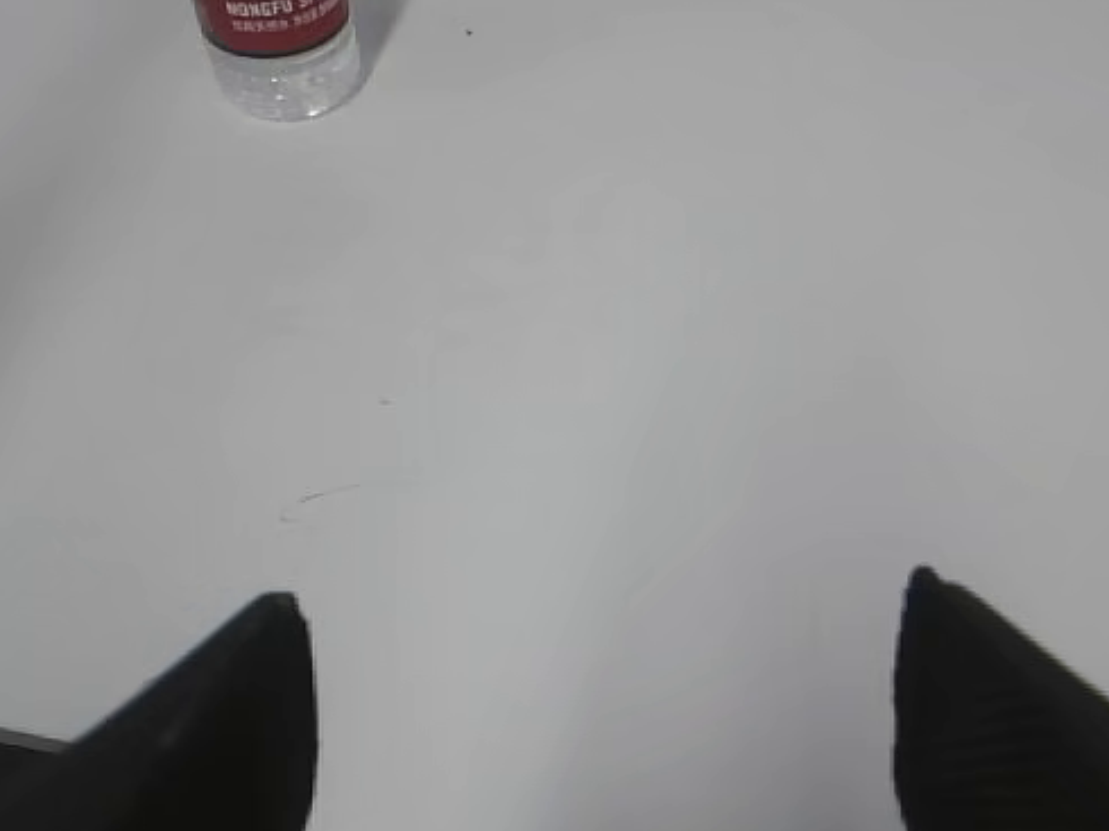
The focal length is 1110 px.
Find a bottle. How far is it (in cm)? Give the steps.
Location: (274, 12)
Edges: (200, 28), (350, 2)
Size in the image = sqrt((350 - 200)**2 + (28 - 2)**2) = 152 px
True size ~ 6.3 cm
Distance from the camera = focal length * true size / size in the image = 1110 * 6.3 / 152 = 46.0 cm
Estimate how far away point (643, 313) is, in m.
0.44
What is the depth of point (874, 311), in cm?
44.1
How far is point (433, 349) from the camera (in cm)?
42.6
